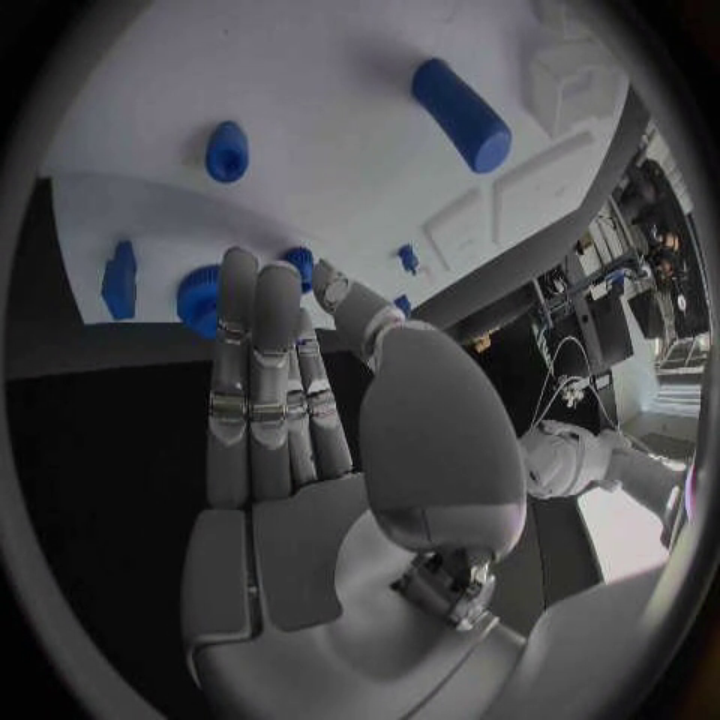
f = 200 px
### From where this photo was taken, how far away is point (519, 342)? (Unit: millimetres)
about 2217 mm

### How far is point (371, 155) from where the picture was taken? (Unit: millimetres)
about 79 mm

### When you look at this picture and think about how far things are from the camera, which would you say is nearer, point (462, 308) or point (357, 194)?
point (357, 194)

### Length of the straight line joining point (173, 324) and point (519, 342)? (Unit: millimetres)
about 3192 mm

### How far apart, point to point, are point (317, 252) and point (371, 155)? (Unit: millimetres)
about 68 mm

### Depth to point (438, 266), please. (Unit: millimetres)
about 212 mm

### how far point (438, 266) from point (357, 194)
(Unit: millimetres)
about 147 mm

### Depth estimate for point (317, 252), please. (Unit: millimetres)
about 135 mm

